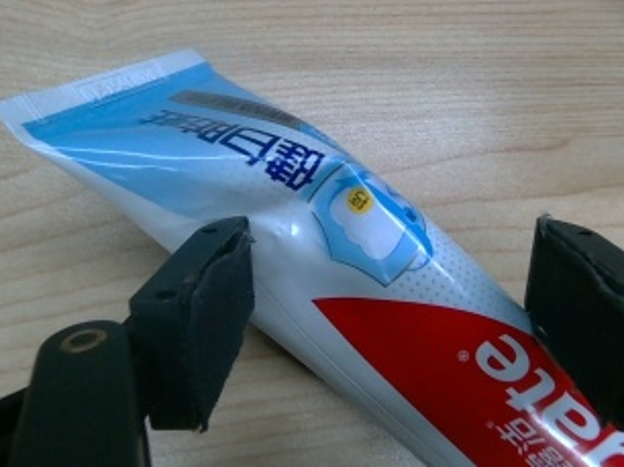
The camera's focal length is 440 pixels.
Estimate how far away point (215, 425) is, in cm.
11.2
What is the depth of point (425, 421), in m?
0.093
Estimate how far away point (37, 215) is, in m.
0.114
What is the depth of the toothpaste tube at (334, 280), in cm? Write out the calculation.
True size ~ 4.1 cm
Endpoints: (284, 344), (401, 197)
Size in pixels = sqrt((401 - 284)**2 + (344 - 197)**2) = 188 px
Distance from the camera = focal length * true size / size in pixels = 440 * 4.1 / 188 = 9.6 cm
